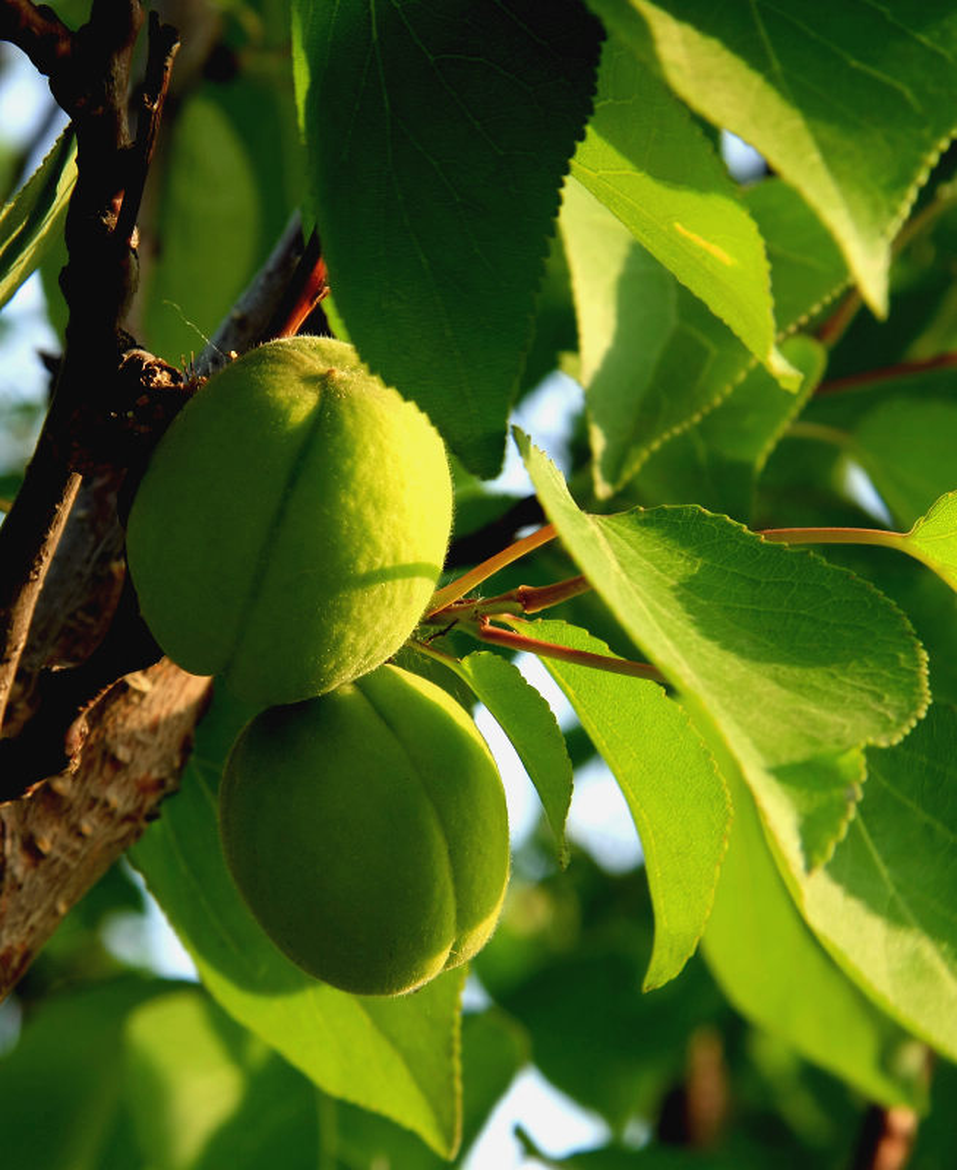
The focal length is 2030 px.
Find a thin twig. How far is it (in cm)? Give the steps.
Position in the image: (147, 120)
Edges: (123, 240), (158, 18)
Apparent size = √((158 − 123)² + (240 − 18)²) = 225 px
Actual size ≈ 2.4 cm
Depth = focal length × actual size / apparent size = 2030 × 2.4 / 225 = 21.7 cm
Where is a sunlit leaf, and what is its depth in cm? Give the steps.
Position in the image: (752, 642)
Edges: (518, 438), (893, 742)
Apparent size = √((893 − 518)² + (742 − 438)²) = 483 px
Actual size ≈ 5.1 cm
Depth = focal length × actual size / apparent size = 2030 × 5.1 / 483 = 21.4 cm
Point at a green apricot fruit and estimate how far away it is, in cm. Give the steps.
Position in the image: (291, 522)
Edges: (233, 689), (350, 347)
Apparent size = √((350 − 233)² + (689 − 347)²) = 361 px
Actual size ≈ 3.9 cm
Depth = focal length × actual size / apparent size = 2030 × 3.9 / 361 = 21.9 cm
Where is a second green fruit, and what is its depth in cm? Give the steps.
Position in the image: (369, 832)
Edges: (331, 695), (410, 990)
Apparent size = √((410 − 331)² + (990 − 695)²) = 305 px
Actual size ≈ 3.6 cm
Depth = focal length × actual size / apparent size = 2030 × 3.6 / 305 = 24.0 cm
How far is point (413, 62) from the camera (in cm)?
22.1
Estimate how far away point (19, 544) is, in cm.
23.1
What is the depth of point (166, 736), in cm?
29.1
